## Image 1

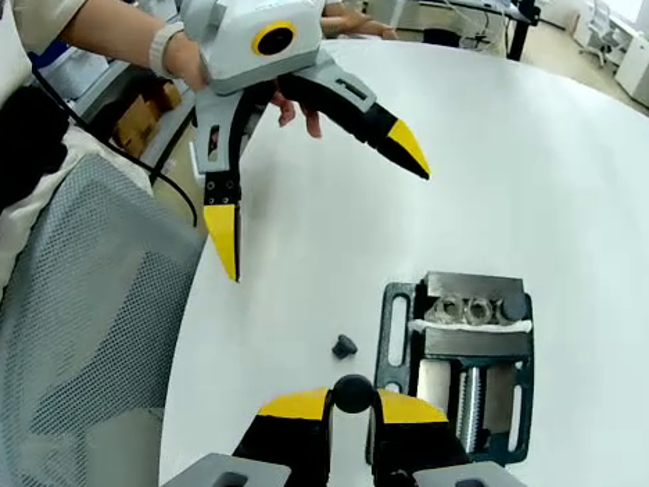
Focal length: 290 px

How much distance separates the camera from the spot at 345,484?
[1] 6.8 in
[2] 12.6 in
1

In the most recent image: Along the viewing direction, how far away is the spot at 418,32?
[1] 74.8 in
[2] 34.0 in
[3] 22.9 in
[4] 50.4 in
1

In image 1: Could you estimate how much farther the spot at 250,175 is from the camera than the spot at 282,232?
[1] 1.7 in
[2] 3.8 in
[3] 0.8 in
1

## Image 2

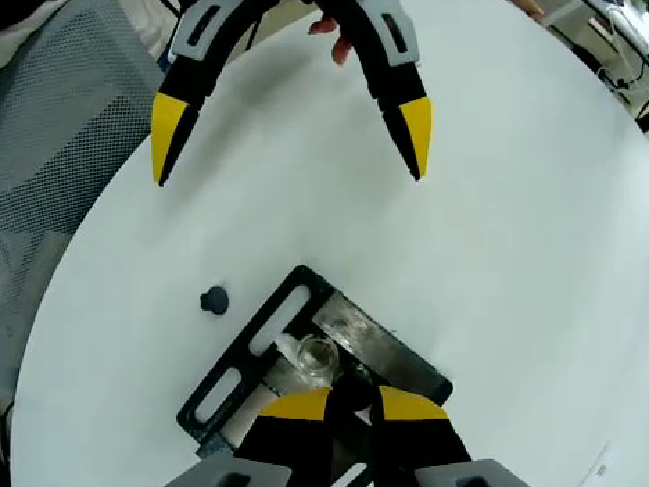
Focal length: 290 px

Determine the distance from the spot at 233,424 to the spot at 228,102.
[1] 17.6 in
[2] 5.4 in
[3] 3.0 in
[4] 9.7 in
4

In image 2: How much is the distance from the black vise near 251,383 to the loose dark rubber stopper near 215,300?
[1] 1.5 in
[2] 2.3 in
2

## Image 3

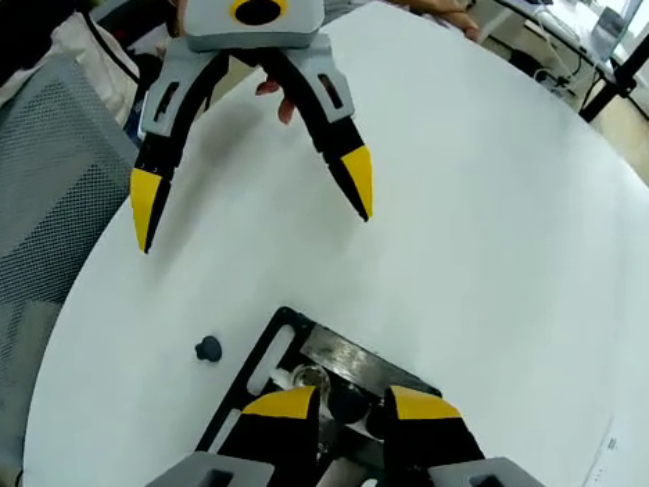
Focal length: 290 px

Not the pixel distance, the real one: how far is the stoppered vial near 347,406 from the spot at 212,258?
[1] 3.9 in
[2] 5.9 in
2

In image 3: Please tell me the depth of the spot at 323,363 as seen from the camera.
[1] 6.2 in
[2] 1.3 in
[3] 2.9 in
1

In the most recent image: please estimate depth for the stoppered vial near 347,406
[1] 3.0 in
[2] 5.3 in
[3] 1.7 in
2

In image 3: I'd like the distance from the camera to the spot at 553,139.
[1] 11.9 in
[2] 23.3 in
1

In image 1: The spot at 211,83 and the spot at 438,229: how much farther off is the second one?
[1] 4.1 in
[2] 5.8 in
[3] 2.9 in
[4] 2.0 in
1

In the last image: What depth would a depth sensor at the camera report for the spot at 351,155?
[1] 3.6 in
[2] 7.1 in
2

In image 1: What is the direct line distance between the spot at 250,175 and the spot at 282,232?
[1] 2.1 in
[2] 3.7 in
2

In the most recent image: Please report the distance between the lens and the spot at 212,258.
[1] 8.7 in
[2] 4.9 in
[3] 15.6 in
1

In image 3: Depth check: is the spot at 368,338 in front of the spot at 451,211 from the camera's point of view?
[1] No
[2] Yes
2

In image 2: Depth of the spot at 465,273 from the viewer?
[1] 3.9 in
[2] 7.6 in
2

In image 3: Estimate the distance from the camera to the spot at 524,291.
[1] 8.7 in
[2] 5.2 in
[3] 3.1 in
1

